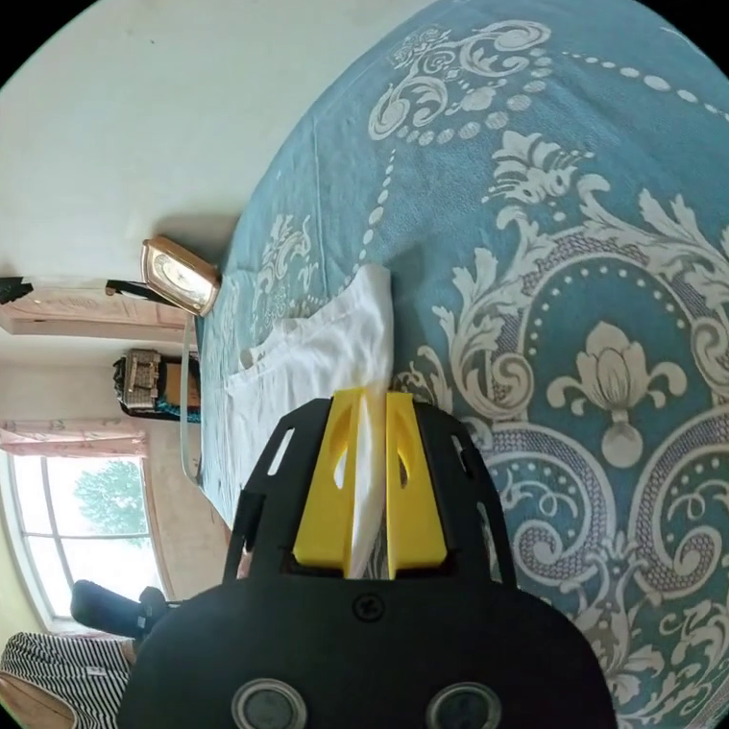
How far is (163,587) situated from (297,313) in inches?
181.41

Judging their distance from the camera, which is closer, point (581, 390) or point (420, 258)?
point (581, 390)

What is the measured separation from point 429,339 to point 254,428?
427 millimetres

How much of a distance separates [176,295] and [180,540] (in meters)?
3.535

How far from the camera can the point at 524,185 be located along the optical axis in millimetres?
142

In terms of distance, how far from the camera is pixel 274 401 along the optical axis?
1.363ft

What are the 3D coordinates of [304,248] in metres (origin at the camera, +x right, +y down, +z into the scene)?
(-0.095, -0.188, 0.409)

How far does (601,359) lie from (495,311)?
0.071 m

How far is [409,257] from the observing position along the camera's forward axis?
0.223 m

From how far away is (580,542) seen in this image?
0.094 meters

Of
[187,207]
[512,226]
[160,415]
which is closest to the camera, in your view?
[512,226]

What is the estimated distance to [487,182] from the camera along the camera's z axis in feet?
0.544

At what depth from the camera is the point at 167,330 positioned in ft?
7.229

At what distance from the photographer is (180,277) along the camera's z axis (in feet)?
3.618

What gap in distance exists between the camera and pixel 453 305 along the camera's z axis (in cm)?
18.2

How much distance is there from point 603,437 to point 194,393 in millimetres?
3316

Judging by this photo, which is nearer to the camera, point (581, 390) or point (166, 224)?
point (581, 390)

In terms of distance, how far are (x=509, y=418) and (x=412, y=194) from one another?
0.215 metres

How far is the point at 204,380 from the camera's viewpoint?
1.242 m

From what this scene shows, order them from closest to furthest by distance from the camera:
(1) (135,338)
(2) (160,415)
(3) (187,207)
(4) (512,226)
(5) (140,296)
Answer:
(4) (512,226) < (3) (187,207) < (5) (140,296) < (1) (135,338) < (2) (160,415)

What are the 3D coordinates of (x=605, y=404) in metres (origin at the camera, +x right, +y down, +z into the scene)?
(0.121, 0.016, 0.101)

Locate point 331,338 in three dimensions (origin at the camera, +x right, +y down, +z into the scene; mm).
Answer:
(-35, -28, 284)

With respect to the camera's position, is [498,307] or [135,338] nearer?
[498,307]
